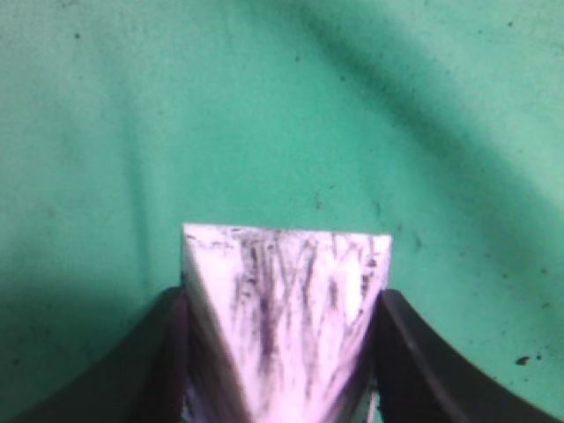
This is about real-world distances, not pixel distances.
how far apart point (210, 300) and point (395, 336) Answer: About 44 mm.
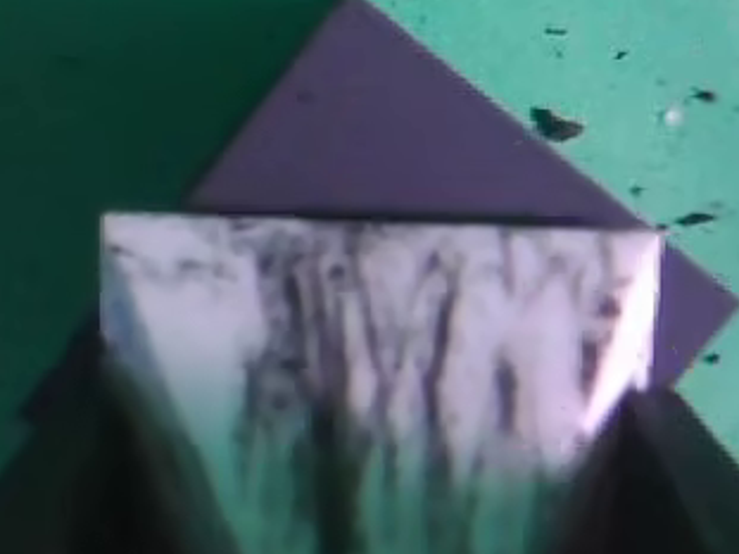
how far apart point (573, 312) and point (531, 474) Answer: About 15 mm.
